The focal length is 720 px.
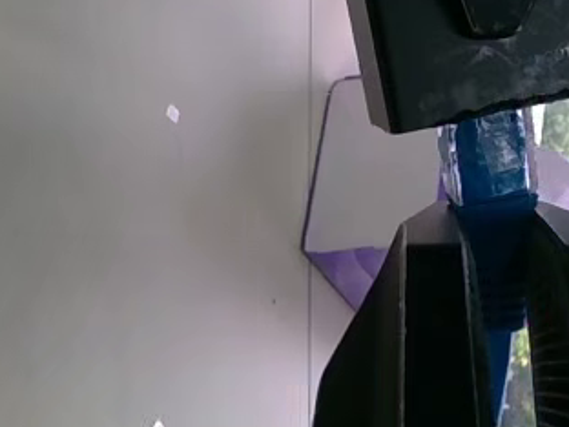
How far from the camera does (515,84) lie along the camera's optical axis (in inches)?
2.97

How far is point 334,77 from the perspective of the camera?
1.240ft

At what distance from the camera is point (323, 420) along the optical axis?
0.217 ft

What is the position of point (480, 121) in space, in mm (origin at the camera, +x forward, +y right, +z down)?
(84, 23, -11)

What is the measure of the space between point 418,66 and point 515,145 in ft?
0.061

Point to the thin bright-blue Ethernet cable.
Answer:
[487, 165]

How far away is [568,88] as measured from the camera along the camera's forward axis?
76mm

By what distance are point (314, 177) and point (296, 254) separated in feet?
0.134

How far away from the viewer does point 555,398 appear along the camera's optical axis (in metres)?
0.071

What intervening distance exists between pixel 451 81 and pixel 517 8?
0.010m

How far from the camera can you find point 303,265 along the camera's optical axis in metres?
0.333

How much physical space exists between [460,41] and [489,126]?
0.046ft

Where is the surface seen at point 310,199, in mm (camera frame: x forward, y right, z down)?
(339, 13, -7)

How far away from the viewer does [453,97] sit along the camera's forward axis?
2.97 inches

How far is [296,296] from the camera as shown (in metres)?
0.326
